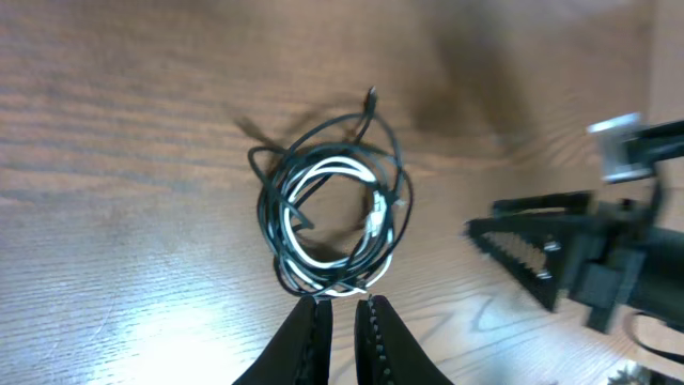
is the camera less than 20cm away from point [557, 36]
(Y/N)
N.
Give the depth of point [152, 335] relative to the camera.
26.6cm or so.
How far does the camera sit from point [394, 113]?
37.8cm or so.
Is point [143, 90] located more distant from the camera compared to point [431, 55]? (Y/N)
N.
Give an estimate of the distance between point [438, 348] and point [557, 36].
Best guess: 50.2cm.
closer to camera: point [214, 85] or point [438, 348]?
I'd say point [214, 85].
